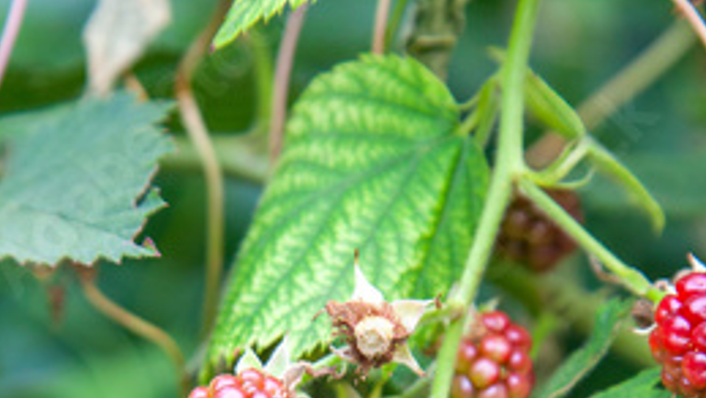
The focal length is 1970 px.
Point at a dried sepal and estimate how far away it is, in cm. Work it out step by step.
Pixel: (377, 325)
Edges: (350, 298), (421, 369)
Size in the image = sqrt((421 - 350)^2 + (369 - 298)^2) = 100 px
Physical size ≈ 1.0 cm
Depth = focal length * physical size / size in the image = 1970 * 1.0 / 100 = 19.7 cm
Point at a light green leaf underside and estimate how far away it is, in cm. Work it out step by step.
Pixel: (355, 203)
Edges: (227, 355), (445, 88)
Size in the image = sqrt((445 - 227)^2 + (355 - 88)^2) = 345 px
Physical size ≈ 4.0 cm
Depth = focal length * physical size / size in the image = 1970 * 4.0 / 345 = 22.8 cm
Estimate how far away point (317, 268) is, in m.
0.221
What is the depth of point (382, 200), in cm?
22.7
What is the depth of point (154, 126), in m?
0.250
